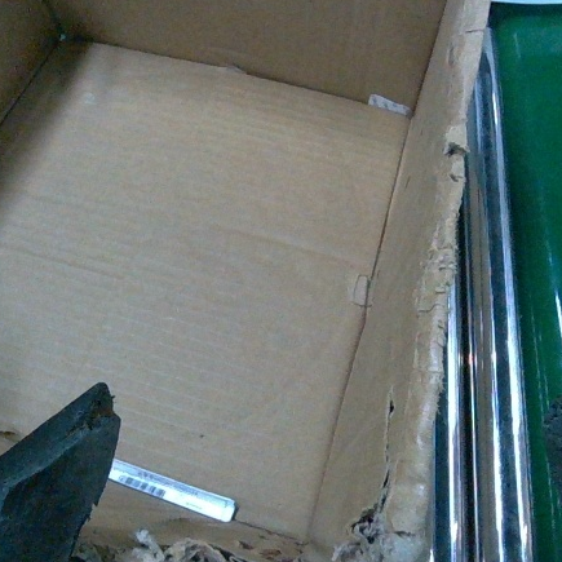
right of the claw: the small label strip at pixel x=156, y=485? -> No.
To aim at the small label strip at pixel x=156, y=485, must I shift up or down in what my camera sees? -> Down.
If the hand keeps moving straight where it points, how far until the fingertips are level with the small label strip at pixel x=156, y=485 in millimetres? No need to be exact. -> 110 mm.
